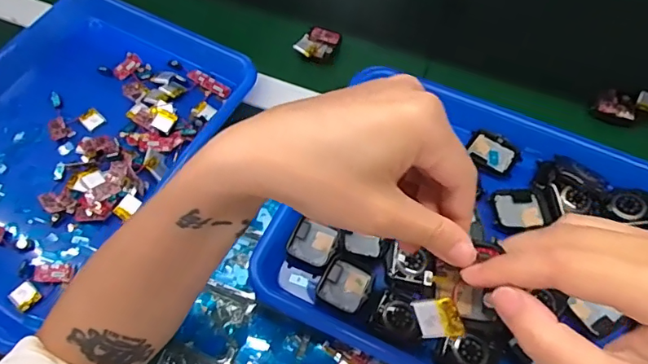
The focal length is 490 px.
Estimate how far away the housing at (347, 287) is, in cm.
37.6
